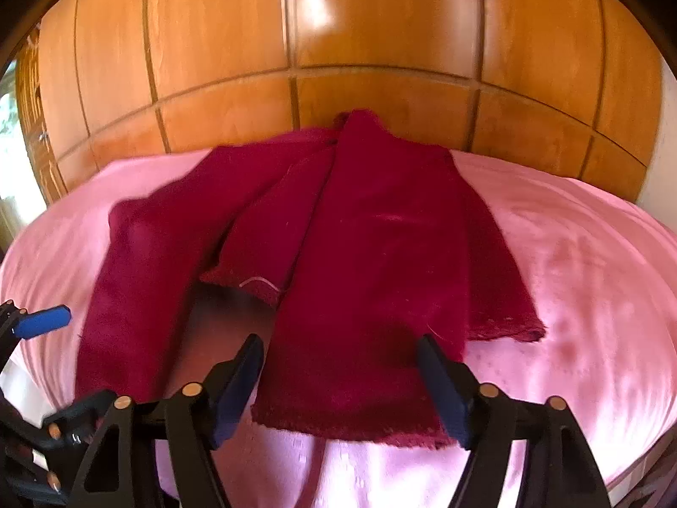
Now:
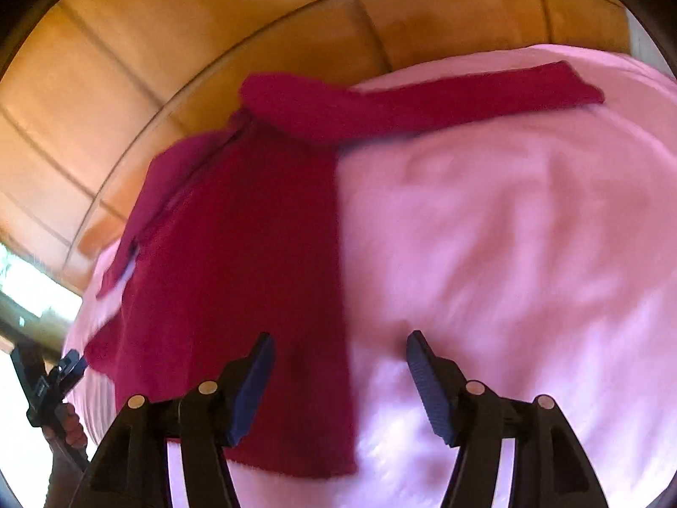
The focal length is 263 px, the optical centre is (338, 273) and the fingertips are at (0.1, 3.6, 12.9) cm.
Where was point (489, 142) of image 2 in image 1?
[552, 216]
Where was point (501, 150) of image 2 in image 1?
[557, 222]
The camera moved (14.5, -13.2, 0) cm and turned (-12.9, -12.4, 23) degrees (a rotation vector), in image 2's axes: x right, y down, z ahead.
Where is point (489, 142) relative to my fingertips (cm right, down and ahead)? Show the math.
Same point in image 1: (552, 216)
Lens distortion: too large to triangulate
Depth by eye ≈ 15.8 cm
Right of the camera ≈ 11.6 cm
Down from the camera ≈ -10.0 cm
Offset = (right, down, depth) - fingertips = (11.6, -10.0, 15.8) - (0.1, 3.6, 12.9) = (11.5, -13.6, 2.9) cm
Between the fingers? no
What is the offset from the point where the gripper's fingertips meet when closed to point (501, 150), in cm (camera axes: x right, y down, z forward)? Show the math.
Same point in image 1: (557, 222)
Lens distortion: too large to triangulate
Depth by eye ≈ 15.0 cm
Right of the camera ≈ 12.0 cm
Down from the camera ≈ -9.0 cm
Offset = (right, down, depth) - fingertips = (12.0, -9.0, 15.0) - (0.1, 3.6, 12.9) = (11.9, -12.6, 2.1) cm
Between the fingers? no
